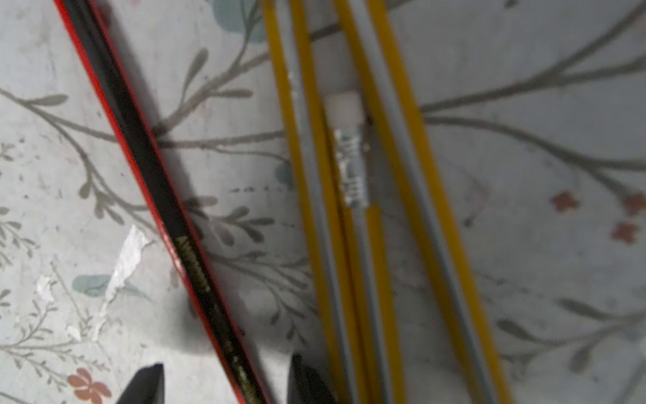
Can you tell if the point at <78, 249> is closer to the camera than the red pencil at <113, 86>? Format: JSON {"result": false}
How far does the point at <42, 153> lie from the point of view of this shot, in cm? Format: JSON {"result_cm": 8.2}
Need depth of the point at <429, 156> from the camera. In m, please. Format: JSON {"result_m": 0.077}
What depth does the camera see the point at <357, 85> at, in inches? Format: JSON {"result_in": 2.9}
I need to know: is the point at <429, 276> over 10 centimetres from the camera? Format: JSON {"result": false}
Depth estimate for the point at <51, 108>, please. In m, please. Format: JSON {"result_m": 0.077}
